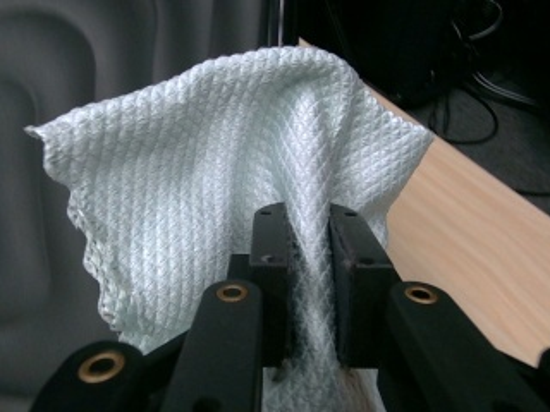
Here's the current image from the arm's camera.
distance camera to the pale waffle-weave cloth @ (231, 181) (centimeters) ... 12.2
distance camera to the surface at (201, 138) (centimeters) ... 11.3
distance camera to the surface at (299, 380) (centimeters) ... 8.4
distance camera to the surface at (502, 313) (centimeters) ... 26.5
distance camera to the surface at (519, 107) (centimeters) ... 145.3
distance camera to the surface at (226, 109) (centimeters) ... 11.2
